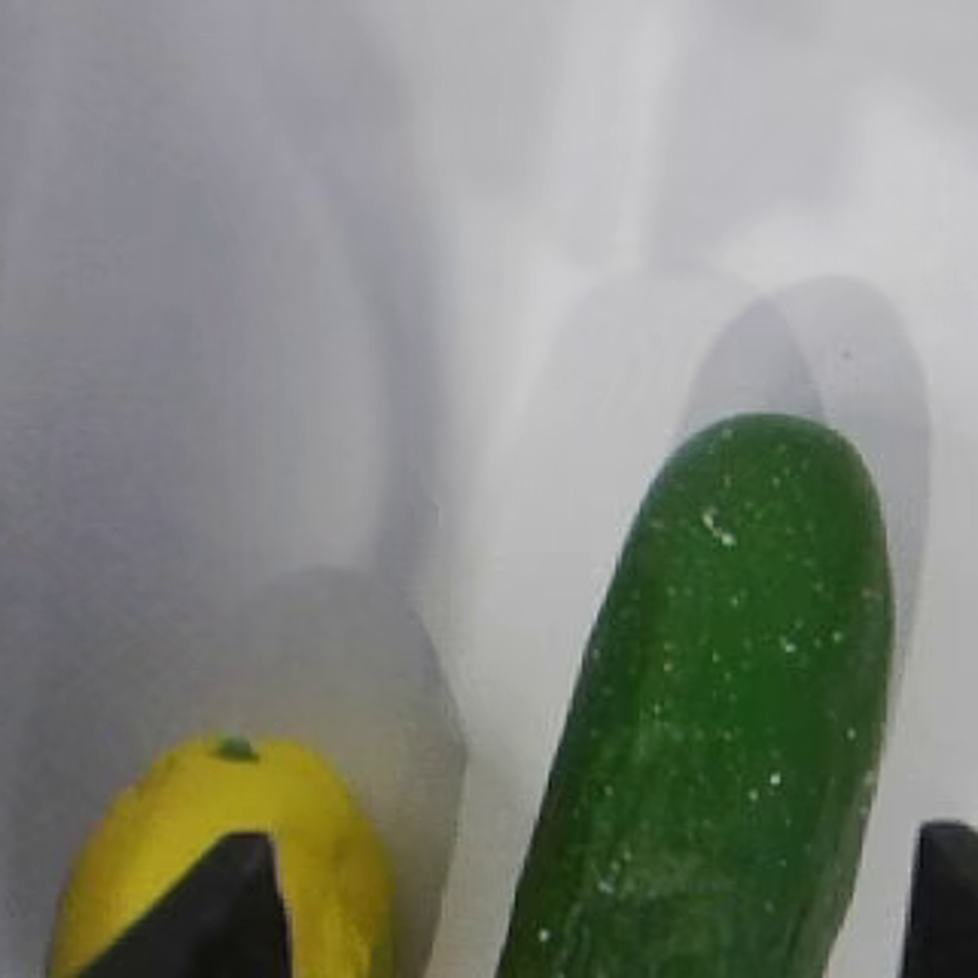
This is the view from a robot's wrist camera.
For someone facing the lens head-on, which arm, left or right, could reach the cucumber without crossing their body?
Left
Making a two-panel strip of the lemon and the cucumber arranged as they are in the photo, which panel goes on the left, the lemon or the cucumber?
The lemon
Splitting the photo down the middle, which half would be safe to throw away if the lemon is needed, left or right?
Right
